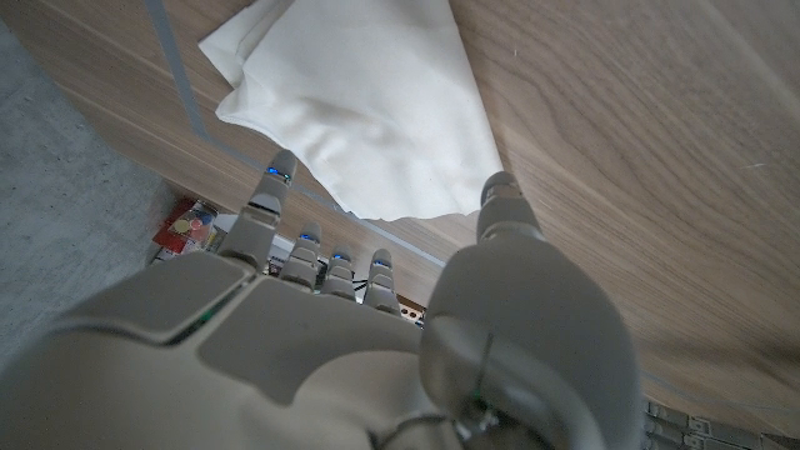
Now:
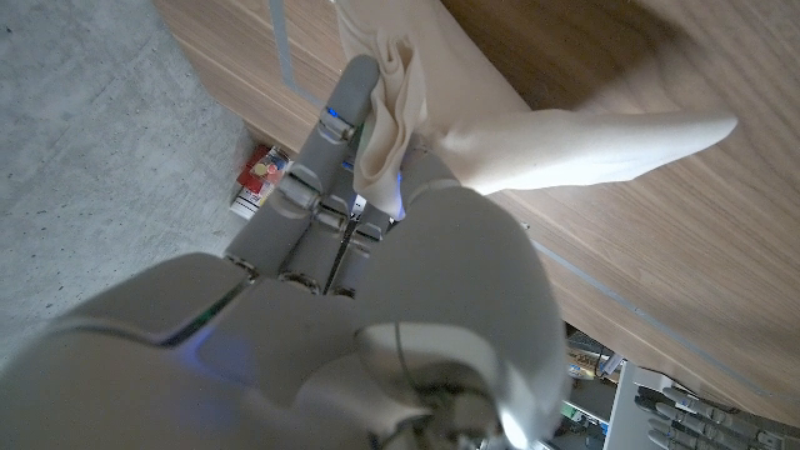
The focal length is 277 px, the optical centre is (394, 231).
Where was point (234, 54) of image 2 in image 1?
[133, 104]
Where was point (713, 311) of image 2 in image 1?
[637, 330]
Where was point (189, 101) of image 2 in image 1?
[82, 156]
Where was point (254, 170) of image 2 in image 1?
[174, 228]
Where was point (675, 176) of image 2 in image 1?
[584, 211]
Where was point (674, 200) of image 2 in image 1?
[587, 232]
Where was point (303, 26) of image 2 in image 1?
[206, 75]
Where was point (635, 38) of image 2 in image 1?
[527, 87]
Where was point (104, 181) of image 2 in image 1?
out of view
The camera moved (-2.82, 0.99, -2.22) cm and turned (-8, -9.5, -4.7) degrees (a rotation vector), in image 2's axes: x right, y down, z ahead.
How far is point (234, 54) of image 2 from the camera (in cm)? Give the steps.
In image 1: (133, 104)
Lens distortion: small, but non-square pixels can throw off triangulation
Estimated depth ~ 41.6 cm
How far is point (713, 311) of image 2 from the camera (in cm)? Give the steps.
In image 1: (637, 330)
Lens distortion: small, but non-square pixels can throw off triangulation
Estimated depth ~ 38.9 cm
